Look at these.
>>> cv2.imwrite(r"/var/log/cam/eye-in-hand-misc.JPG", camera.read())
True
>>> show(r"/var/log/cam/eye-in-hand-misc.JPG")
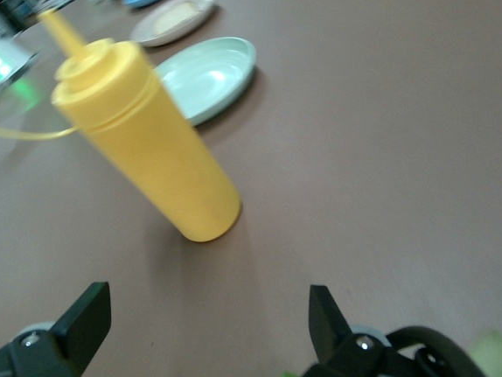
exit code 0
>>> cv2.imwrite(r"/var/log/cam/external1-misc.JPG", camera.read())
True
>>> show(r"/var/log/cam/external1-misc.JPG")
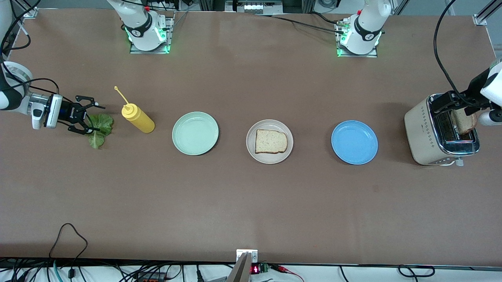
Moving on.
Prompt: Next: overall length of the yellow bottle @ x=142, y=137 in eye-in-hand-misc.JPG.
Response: 7.9 inches

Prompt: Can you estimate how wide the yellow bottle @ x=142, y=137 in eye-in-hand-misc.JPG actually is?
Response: 2.3 inches

